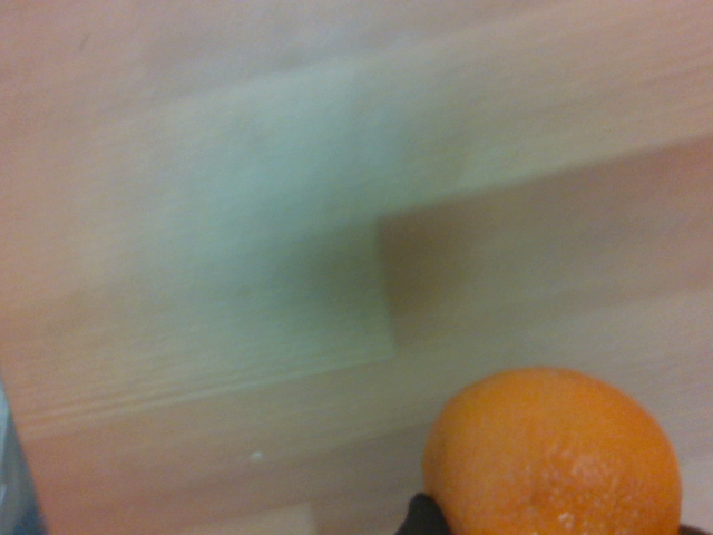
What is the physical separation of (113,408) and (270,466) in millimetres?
57

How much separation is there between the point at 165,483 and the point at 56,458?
3.9cm

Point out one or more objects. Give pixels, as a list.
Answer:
- tangerine (554, 454)

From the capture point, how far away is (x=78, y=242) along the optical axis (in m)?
0.22

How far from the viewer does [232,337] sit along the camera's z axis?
8.97 inches

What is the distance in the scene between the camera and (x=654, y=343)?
22.6cm

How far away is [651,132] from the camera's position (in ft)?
0.70

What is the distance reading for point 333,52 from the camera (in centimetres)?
21.0

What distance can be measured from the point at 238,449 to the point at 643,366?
0.460ft

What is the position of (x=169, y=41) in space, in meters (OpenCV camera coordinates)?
(-0.058, -0.070, 0.210)

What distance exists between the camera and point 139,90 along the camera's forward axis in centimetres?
21.3

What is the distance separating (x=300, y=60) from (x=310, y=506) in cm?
15.1

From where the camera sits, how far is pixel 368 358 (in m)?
0.23

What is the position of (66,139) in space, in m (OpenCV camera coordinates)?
(-0.093, -0.041, 0.217)

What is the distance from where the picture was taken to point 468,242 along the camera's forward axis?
221 mm
